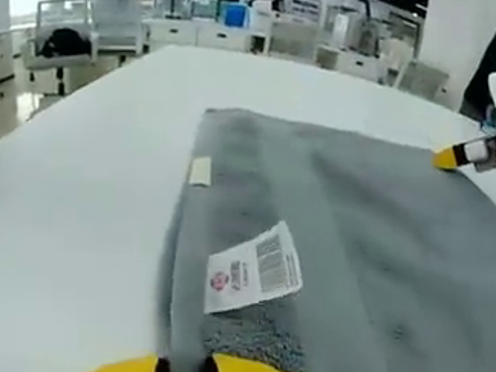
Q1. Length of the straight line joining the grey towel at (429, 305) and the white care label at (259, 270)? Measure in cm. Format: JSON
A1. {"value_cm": 10.7}

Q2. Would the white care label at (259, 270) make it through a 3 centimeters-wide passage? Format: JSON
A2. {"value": false}

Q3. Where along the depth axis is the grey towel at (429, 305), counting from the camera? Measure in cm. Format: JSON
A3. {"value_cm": 14.8}

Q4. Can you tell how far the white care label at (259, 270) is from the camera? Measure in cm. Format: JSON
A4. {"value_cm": 15.5}

